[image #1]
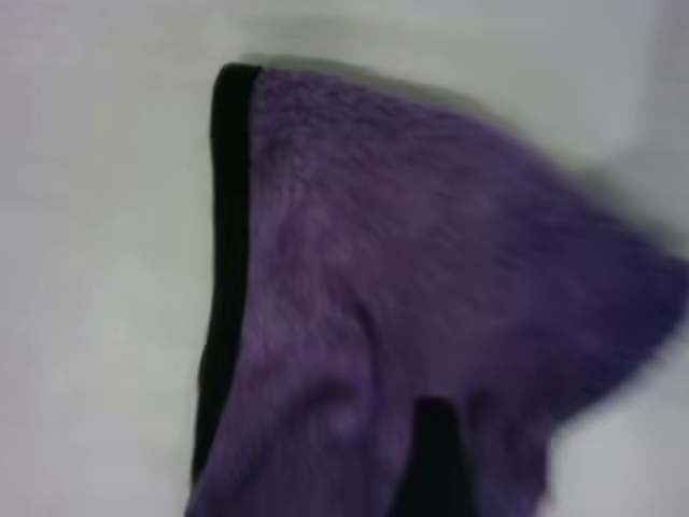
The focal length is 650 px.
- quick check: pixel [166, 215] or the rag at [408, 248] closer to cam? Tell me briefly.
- The rag at [408, 248], by the look of it.
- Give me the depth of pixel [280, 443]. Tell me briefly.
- It's 167 mm away.
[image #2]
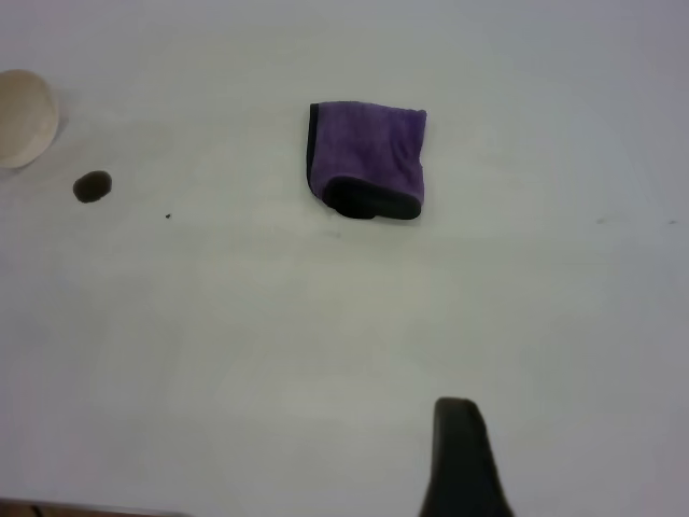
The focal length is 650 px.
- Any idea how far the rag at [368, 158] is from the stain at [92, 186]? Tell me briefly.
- Straight line: 251 mm.
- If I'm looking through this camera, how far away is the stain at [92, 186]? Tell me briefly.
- The camera is 597 mm from the stain at [92, 186].
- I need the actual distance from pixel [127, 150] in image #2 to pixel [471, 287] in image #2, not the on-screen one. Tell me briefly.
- Estimated: 342 mm.
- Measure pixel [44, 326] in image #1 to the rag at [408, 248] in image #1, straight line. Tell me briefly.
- Roughly 115 mm in a straight line.
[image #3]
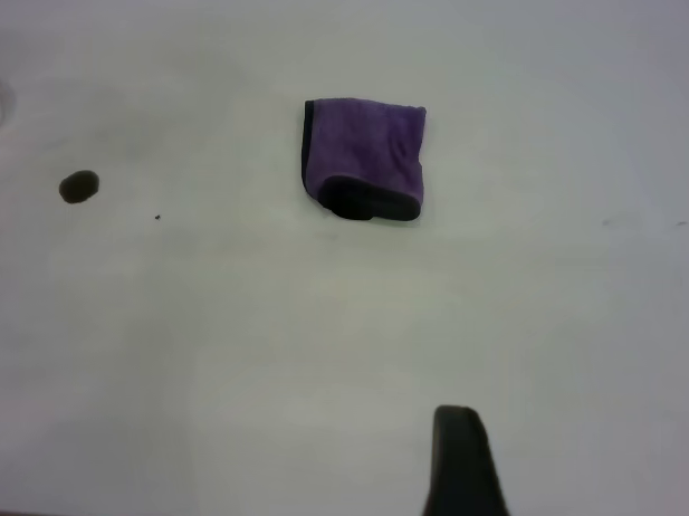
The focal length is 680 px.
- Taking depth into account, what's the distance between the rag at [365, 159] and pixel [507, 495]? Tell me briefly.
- Roughly 292 mm in a straight line.
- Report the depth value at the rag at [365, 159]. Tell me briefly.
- The camera is 587 mm from the rag at [365, 159].
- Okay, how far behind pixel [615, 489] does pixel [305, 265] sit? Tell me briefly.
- 96 mm farther.
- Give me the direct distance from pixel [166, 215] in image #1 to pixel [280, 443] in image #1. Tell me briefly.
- They're about 67 mm apart.
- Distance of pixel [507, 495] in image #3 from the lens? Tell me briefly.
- Around 450 mm.
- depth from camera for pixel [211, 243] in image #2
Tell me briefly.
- It's roughly 561 mm from the lens.
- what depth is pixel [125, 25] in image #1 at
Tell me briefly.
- The depth is 154 mm.
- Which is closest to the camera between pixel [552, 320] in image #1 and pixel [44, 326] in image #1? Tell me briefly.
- Closer: pixel [552, 320] in image #1
